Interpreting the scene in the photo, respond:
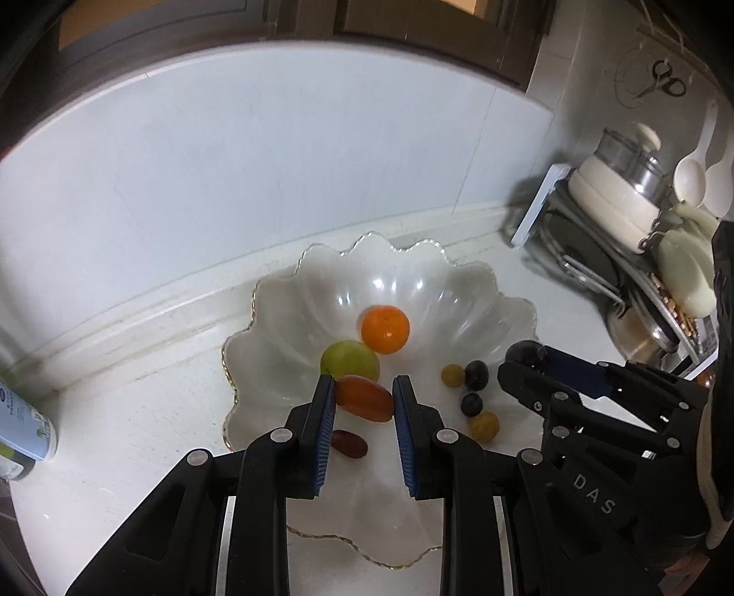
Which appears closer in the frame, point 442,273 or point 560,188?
point 442,273

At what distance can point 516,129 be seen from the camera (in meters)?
0.292

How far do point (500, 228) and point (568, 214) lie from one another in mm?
152

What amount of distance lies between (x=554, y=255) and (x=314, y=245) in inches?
13.40

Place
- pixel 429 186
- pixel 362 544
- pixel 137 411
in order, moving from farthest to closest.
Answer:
pixel 429 186
pixel 137 411
pixel 362 544

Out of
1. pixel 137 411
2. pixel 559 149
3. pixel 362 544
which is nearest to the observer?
pixel 362 544

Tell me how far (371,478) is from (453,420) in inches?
3.56

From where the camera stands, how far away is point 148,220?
166 mm

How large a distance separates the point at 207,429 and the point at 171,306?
12.2 centimetres

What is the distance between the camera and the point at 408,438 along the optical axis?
8.4 centimetres

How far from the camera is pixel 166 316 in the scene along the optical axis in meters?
0.228

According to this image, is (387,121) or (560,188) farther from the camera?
(560,188)

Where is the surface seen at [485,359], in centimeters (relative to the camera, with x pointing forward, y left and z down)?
(26.5, -12.4, 4.9)

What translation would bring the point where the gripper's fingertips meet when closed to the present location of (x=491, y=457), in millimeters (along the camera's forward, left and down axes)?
(-59, -39, 10)

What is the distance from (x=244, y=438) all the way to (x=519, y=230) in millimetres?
454

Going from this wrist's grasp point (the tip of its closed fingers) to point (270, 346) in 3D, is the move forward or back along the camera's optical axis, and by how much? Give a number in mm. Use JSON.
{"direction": "forward", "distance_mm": 88}

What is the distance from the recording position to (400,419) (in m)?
0.099

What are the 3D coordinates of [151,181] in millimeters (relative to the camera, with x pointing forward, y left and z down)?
(145, 155, -95)

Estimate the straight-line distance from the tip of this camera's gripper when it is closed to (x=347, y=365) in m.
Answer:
0.080

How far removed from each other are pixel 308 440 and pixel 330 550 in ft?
0.553

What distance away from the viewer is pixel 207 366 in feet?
0.793

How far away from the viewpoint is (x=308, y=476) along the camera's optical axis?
67 mm

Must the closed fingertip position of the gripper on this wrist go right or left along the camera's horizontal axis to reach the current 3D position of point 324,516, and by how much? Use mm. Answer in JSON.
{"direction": "left", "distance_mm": 25}

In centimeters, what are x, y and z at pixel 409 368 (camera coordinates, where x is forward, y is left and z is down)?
(26.4, -4.4, 5.4)

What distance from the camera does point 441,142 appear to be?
263 mm

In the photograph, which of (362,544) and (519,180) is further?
(519,180)

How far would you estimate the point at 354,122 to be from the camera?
20.2cm
